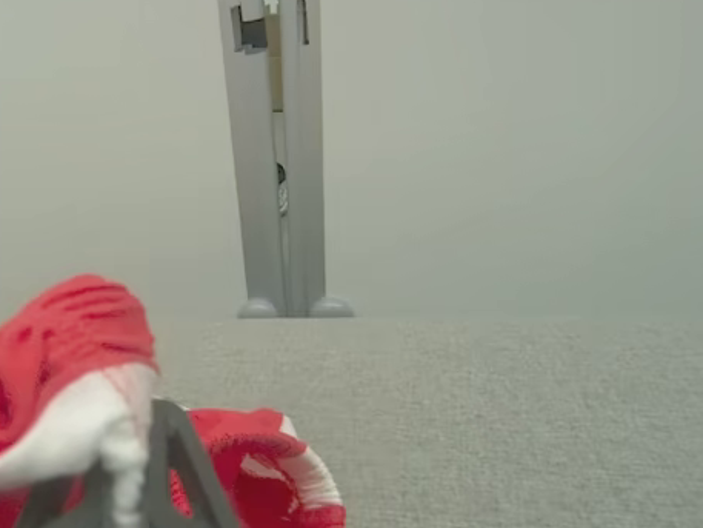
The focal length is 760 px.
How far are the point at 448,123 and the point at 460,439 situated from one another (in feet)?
1.329

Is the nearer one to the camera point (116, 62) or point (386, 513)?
point (386, 513)

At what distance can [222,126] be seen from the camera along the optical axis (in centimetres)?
68.5

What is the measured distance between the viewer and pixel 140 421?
0.085 m

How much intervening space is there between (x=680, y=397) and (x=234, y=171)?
0.440 meters

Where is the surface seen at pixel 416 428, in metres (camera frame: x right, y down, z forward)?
(0.025, 0.067, 0.327)

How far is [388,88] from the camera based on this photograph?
2.202ft

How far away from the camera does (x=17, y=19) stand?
64.6 cm

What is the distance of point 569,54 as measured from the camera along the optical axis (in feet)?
2.167

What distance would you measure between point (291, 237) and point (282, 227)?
0.53 inches

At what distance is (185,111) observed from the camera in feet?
2.228

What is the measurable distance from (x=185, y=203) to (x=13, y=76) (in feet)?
0.653

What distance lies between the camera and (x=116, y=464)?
8.1 cm

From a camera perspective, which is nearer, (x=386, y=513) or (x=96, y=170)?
(x=386, y=513)

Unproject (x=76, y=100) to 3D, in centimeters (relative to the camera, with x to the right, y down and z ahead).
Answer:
(-24.5, -15.4, 67.4)

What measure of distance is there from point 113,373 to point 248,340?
32.0 cm

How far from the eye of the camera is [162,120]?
68.2 centimetres

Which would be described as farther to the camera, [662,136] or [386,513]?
[662,136]

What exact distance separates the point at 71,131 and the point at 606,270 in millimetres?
476

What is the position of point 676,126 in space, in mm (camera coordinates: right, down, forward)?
(230, -98, 679)

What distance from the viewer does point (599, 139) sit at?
2.244 ft
